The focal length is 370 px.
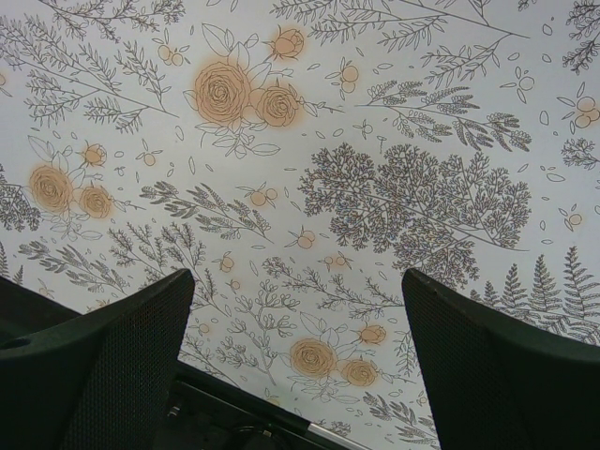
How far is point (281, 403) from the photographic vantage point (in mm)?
331

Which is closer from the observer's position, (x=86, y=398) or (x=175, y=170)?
(x=86, y=398)

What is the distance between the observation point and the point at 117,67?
26.2 cm

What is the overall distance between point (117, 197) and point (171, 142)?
0.224 ft

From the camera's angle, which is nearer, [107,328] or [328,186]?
[107,328]

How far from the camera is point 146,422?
105 millimetres

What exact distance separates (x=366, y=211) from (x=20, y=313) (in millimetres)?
344

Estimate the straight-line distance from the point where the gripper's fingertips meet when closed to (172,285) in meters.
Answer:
0.048

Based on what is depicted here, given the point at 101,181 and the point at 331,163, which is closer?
the point at 331,163

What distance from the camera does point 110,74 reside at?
0.868 ft

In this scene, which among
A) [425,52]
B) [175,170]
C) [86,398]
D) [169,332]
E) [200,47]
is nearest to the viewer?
[86,398]

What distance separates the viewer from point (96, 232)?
309 millimetres

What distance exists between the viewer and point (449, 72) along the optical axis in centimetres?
22.6

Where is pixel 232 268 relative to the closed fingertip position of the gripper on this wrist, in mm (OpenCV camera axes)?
(-54, 13, 147)

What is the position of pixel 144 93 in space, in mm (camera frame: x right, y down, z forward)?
(-112, -98, 264)

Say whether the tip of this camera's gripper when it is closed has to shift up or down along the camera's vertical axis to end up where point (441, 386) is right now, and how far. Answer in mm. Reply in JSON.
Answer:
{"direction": "down", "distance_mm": 28}

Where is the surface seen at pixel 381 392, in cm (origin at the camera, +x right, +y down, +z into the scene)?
(6.8, 13.7, 30.8)

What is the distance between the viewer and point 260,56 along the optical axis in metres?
0.243

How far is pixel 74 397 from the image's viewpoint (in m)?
0.072

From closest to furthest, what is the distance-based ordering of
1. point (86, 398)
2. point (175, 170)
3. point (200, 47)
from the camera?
point (86, 398), point (200, 47), point (175, 170)

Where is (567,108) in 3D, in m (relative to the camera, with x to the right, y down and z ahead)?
(0.162, -0.073, 0.220)

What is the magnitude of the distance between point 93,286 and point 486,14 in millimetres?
362

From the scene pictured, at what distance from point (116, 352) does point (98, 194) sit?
9.75 inches

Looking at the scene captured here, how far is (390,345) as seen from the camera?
0.960 ft

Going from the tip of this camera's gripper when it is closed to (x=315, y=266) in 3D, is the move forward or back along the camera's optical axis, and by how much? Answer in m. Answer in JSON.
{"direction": "forward", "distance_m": 0.134}

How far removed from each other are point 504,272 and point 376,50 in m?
0.175

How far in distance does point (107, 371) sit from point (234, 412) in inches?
11.46
